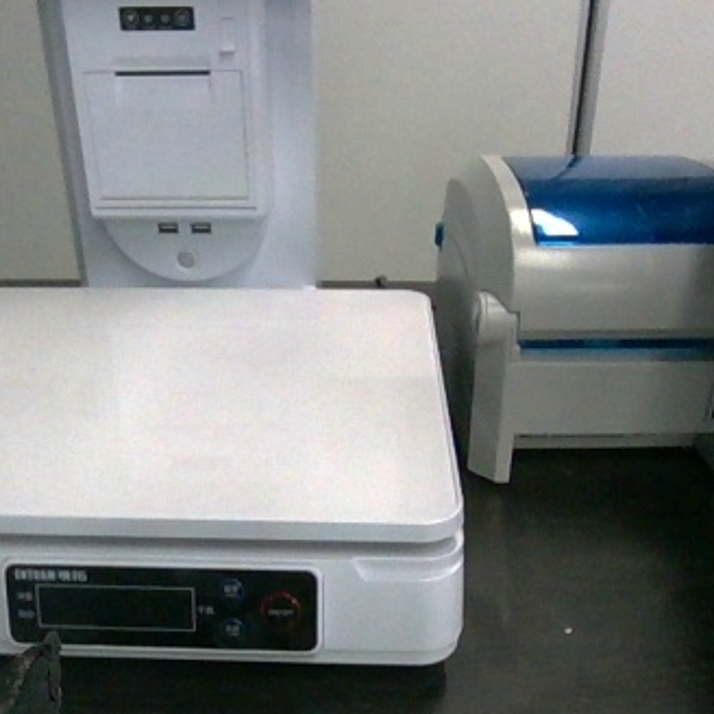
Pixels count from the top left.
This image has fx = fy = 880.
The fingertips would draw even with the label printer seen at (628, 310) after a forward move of 395mm.
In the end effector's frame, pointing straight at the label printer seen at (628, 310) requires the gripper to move down.
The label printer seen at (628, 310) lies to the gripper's right.
